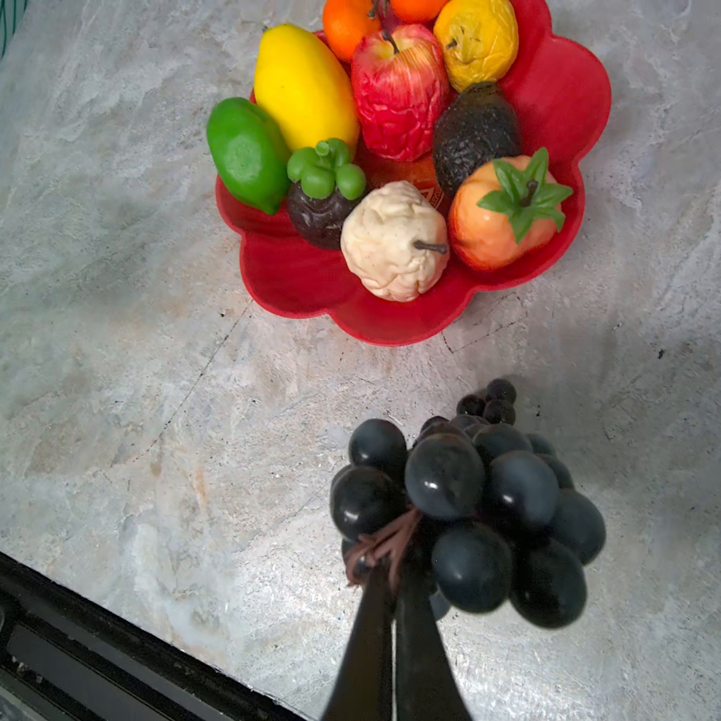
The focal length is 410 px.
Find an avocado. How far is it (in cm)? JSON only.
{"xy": [478, 126], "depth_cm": 23.7}
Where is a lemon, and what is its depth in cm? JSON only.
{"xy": [478, 33], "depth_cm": 24.4}
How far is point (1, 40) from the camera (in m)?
0.55
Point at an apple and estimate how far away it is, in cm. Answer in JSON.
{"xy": [402, 91], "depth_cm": 25.2}
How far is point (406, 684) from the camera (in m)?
0.06
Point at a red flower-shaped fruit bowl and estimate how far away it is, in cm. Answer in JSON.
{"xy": [298, 279], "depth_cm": 28.0}
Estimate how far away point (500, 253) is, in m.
0.21
